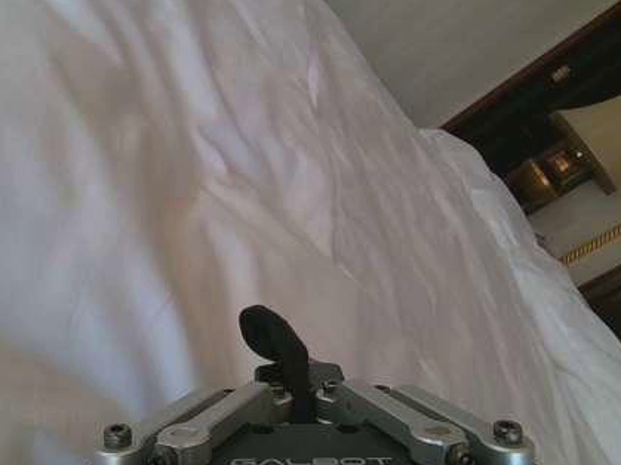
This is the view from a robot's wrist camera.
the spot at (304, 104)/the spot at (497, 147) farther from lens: spot at (497, 147)
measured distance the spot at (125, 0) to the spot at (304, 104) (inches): 10
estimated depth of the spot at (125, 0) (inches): 15
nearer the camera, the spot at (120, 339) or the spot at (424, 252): spot at (120, 339)
